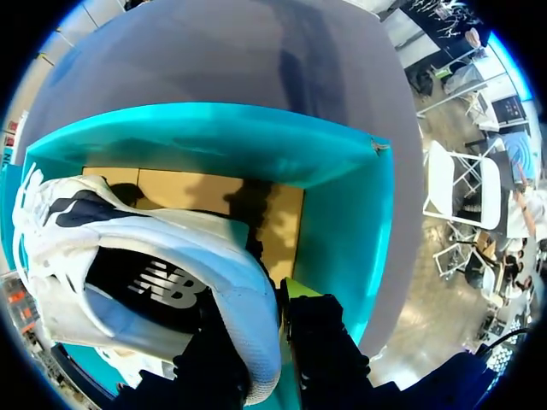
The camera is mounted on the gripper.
Which of the spot at pixel (x=390, y=80) and the spot at pixel (x=241, y=114) is the camera farther from? Format: JSON
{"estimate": "spot at pixel (x=390, y=80)"}
What's the distance from my viewpoint to the spot at pixel (x=408, y=155), in inches? Format: JSON
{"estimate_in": 9.3}
Which one is more in the foreground, the spot at pixel (x=288, y=266) or the spot at pixel (x=316, y=178)? Format: JSON
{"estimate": "spot at pixel (x=316, y=178)"}
Let me know the depth of the spot at pixel (x=203, y=172). Answer in inches. Format: JSON
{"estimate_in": 7.4}
Work out how far the spot at pixel (x=302, y=248) is from the camera's viewpoint. Answer in inches. Format: JSON
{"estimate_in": 7.4}
how far the spot at pixel (x=390, y=80) from the spot at pixel (x=302, y=248)
Answer in inches. Format: JSON
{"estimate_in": 14.5}
